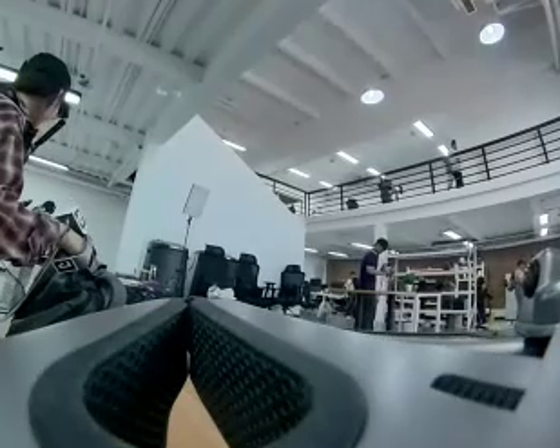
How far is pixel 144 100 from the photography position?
2.827 m

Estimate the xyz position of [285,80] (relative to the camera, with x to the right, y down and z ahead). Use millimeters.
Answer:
(146, -1775, 3214)

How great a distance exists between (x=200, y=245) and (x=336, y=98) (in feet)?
9.193

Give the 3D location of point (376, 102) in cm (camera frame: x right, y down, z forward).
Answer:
(139.7, -159.9, 365.0)

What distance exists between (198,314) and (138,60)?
104.24 inches

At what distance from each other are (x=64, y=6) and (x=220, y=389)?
281.7 cm

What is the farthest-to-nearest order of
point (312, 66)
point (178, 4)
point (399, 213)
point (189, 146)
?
point (399, 213)
point (189, 146)
point (312, 66)
point (178, 4)

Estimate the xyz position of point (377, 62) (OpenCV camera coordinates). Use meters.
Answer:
(1.250, -1.801, 2.952)

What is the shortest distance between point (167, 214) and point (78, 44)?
7.929 feet

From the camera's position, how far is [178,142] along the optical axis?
362.0 centimetres

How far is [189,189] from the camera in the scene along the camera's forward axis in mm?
3733

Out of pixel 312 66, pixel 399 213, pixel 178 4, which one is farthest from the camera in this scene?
pixel 399 213

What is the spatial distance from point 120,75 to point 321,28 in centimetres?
223.5

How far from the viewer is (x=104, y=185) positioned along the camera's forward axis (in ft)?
13.405

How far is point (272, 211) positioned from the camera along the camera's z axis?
4.966 m

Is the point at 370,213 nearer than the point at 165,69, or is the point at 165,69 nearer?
the point at 165,69

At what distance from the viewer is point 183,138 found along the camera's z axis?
368.3 centimetres

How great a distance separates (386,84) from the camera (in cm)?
331.3

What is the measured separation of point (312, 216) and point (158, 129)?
12.356 feet

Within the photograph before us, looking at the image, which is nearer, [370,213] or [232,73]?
[232,73]

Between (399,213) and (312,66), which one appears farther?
(399,213)

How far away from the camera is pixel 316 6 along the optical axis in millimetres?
1575

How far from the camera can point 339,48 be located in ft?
8.945
